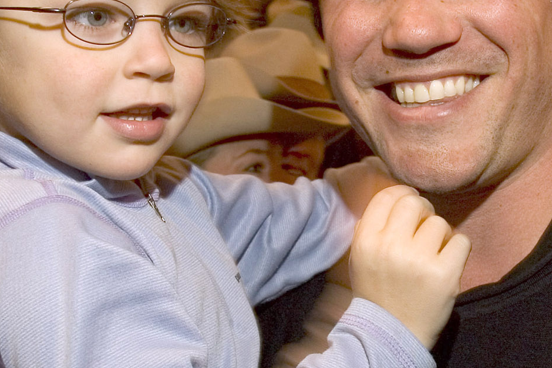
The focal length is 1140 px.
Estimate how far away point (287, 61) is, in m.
2.922
